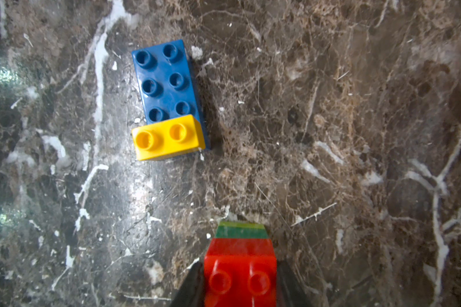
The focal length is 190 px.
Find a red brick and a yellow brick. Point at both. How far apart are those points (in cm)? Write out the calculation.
Red brick: at (240, 290), depth ≈ 8.3 cm
Yellow brick: at (168, 138), depth ≈ 9.7 cm
Offset in the image plane ≈ 7.2 cm
Depth offset = 9.7 − 8.3 = 1.4 cm
Distance = √(offset in the image plane² + depth offset²) = √(7.2² + 1.4²) = 7.3 cm
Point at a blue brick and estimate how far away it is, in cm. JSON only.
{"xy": [164, 79], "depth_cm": 11.7}
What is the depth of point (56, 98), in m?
0.14
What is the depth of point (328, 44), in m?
0.14
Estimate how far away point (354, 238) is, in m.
0.14
